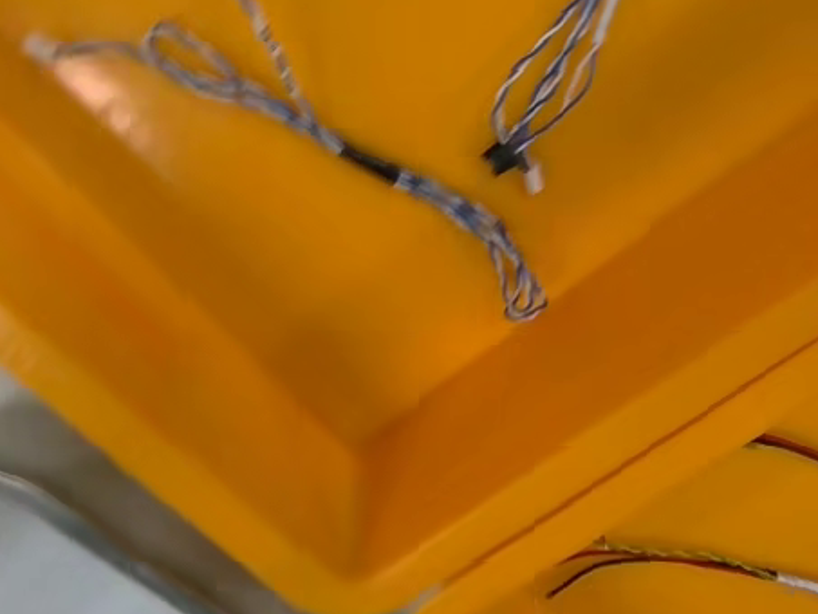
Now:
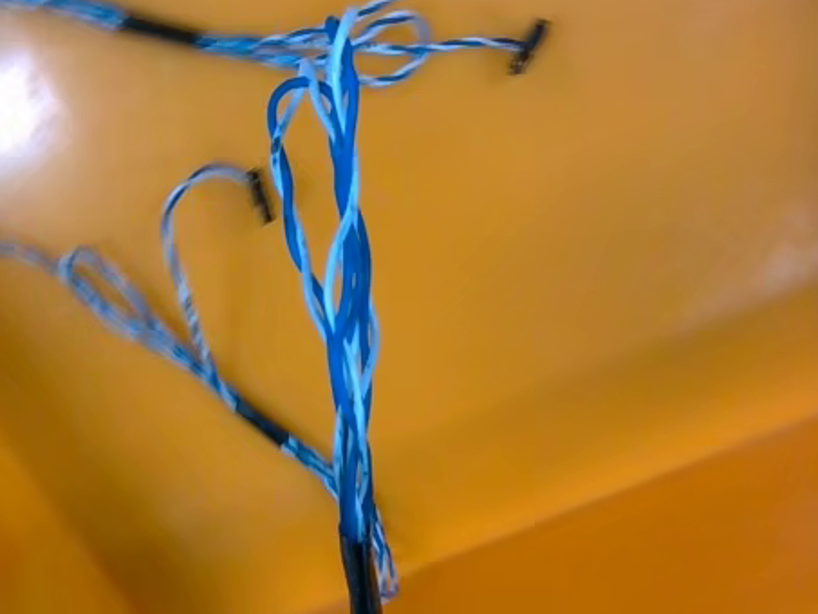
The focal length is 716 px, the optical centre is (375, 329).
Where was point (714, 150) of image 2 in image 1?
out of view
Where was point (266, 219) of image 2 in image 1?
out of view
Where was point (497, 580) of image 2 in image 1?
[648, 265]
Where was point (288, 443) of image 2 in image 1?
[400, 178]
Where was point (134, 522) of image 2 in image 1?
[279, 305]
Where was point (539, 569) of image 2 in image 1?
[689, 239]
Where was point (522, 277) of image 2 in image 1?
out of view
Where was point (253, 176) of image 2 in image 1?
out of view
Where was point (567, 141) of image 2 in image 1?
out of view
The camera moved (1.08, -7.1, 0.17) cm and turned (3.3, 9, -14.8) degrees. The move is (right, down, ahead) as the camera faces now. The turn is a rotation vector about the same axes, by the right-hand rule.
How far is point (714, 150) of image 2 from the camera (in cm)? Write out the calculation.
Match in image 1: out of view, so can't triangulate
Estimated depth ≈ 19.8 cm
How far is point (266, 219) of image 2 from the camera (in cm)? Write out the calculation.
Match in image 1: out of view, so can't triangulate
Estimated depth ≈ 19.4 cm
